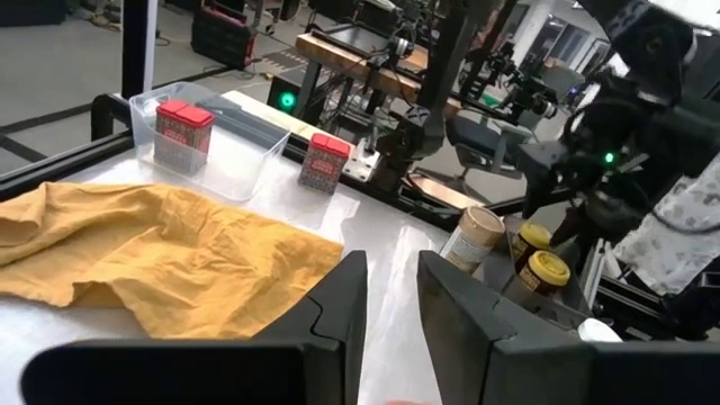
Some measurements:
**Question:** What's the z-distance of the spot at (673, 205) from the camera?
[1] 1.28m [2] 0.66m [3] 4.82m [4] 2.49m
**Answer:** 4

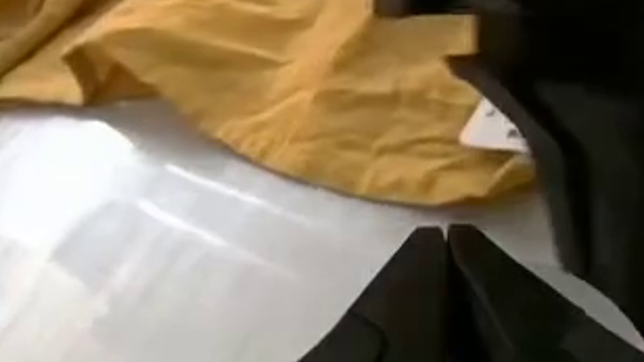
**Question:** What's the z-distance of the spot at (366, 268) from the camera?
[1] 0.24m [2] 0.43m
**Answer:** 1

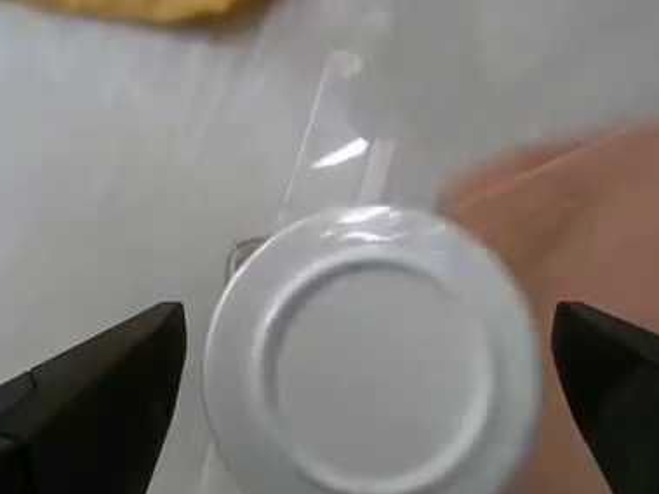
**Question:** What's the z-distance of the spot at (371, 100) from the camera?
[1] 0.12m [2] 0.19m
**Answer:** 2

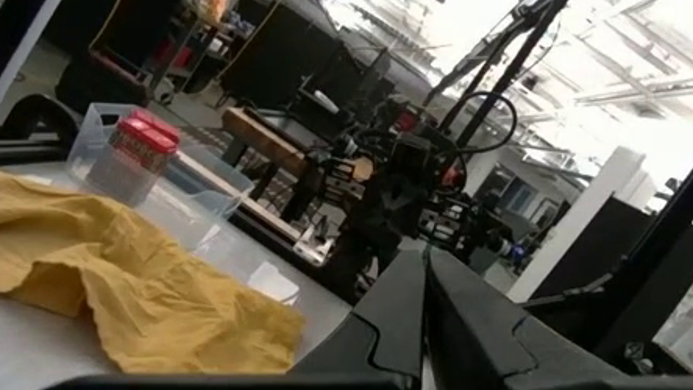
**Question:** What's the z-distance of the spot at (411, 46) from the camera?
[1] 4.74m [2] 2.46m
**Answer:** 1

